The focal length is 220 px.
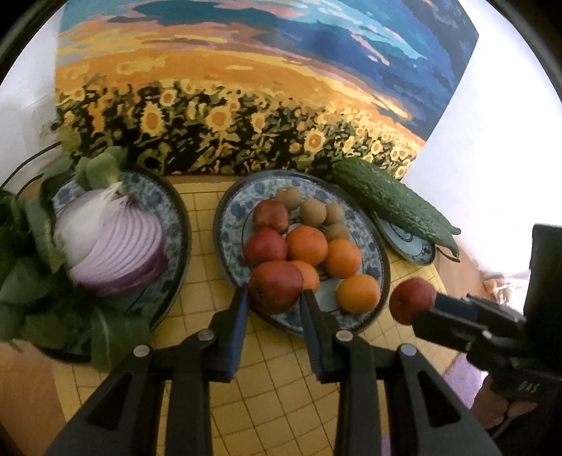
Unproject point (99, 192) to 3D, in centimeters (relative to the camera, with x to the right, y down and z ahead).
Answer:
(-10.2, -2.7, 9.4)

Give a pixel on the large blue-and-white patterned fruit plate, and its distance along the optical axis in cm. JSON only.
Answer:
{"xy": [381, 260], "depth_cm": 20.5}

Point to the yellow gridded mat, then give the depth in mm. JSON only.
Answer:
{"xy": [281, 414], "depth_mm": 113}

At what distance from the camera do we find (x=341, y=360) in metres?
0.067

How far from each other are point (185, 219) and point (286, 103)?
0.471ft

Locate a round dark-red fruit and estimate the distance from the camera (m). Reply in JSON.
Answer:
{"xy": [276, 286], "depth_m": 0.110}

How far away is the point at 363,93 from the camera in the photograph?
0.602ft

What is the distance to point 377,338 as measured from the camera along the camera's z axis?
17.0 centimetres

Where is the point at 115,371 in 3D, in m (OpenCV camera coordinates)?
(-0.056, 0.048, 0.051)

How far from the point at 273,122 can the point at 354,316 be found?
19.5 cm

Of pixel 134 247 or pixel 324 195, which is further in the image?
pixel 324 195

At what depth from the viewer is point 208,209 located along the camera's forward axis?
0.619ft

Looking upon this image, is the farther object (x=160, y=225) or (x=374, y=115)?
(x=374, y=115)

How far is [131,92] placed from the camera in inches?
4.64

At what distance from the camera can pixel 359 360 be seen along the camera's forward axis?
63 millimetres

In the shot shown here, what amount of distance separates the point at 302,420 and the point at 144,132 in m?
0.268

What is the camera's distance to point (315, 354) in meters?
0.075

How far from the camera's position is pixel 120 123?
0.440 ft

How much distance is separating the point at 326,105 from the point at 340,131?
4.2 cm

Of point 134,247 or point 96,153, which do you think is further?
point 96,153
